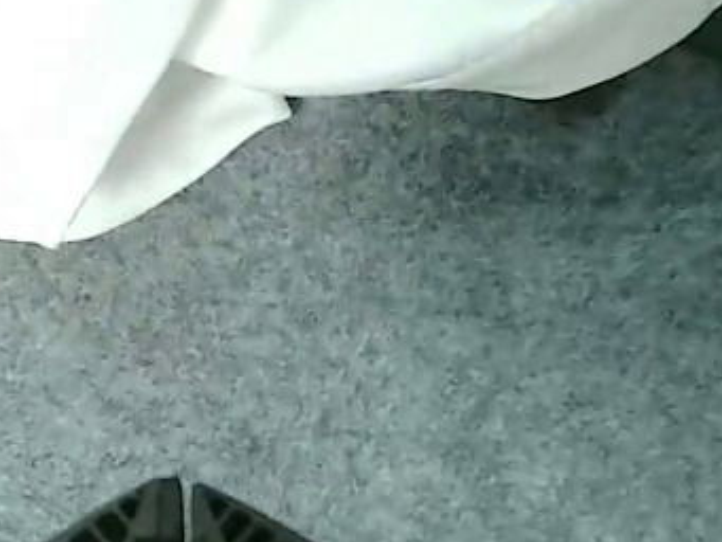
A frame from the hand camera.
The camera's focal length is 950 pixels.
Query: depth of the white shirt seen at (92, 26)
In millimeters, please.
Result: I'd say 140 mm.
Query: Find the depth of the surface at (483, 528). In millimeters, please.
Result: Somewhere near 218 mm.
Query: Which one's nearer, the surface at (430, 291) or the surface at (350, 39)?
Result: The nearer one is the surface at (350, 39).
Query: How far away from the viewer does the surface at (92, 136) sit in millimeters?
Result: 149 mm, roughly.
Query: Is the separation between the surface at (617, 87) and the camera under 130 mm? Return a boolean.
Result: false
